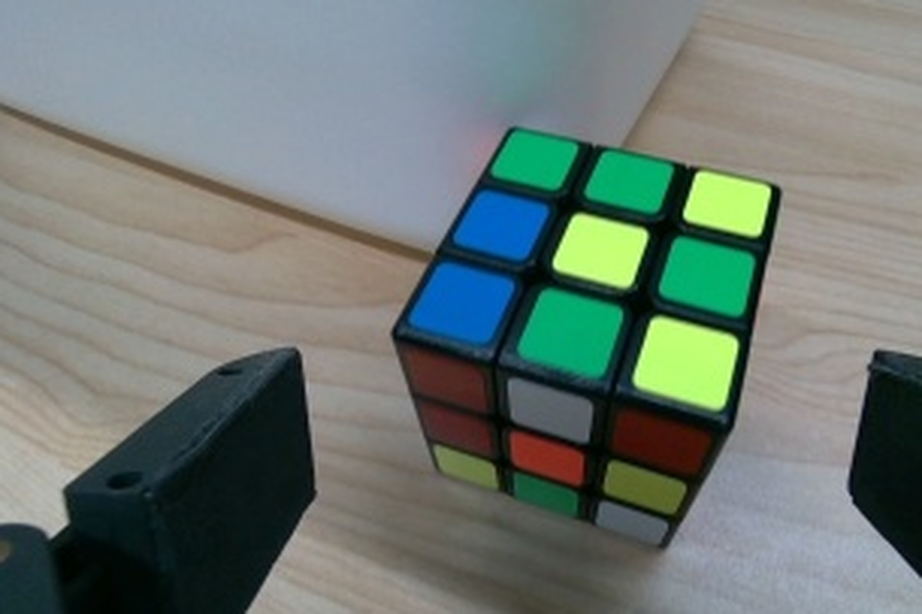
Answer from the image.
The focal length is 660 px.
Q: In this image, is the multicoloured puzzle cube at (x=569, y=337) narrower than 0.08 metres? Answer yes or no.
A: Yes.
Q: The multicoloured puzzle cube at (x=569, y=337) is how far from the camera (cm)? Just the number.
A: 10.6
